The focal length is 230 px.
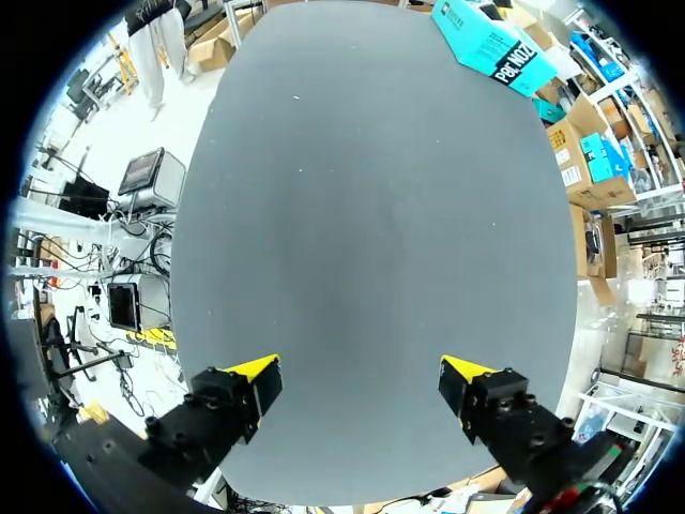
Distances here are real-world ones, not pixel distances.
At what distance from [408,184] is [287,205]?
0.142m

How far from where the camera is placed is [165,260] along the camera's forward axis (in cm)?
77.2

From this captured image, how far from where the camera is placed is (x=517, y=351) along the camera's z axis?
0.875 ft

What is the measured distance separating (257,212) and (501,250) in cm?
31.6

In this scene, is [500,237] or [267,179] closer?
[267,179]

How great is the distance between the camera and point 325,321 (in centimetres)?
23.2

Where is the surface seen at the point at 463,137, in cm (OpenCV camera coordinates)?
(16.2, -20.4, 26.7)

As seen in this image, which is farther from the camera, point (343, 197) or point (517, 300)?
point (517, 300)

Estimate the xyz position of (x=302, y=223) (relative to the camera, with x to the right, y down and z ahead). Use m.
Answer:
(-0.058, -0.053, 0.233)

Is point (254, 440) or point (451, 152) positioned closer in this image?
point (254, 440)

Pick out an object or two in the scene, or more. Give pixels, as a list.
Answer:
- shoebox (492, 49)

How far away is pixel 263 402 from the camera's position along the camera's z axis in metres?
0.081

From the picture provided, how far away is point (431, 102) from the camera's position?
264mm

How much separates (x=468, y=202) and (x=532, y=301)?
18.9 cm

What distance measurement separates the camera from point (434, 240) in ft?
0.824

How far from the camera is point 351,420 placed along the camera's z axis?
0.231 meters

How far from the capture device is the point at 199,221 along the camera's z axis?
0.713ft

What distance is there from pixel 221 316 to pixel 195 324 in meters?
0.041
